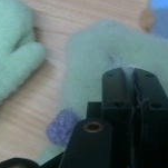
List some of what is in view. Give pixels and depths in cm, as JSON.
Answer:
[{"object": "green mitten", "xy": [129, 57], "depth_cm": 12.5}]

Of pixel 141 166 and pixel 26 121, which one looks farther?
pixel 26 121

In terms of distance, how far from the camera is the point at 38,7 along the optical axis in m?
0.208

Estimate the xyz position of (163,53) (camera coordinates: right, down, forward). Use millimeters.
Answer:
(42, -16, 124)

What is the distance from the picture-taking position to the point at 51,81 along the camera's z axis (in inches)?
6.99

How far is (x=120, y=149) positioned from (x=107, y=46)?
6.3 cm

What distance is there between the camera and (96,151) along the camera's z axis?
6.2cm

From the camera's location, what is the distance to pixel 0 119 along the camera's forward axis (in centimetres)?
17.0

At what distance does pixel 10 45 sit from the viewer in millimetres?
171

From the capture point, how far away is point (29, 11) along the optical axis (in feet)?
0.588

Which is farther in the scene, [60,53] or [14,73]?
[60,53]

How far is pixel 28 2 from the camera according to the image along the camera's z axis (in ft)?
0.691

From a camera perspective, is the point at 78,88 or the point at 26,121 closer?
the point at 78,88

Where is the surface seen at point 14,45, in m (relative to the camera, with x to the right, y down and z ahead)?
(-0.048, -0.027, 0.172)

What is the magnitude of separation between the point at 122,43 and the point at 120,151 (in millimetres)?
63

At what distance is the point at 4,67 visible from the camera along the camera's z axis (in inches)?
6.57

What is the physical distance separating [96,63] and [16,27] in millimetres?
75
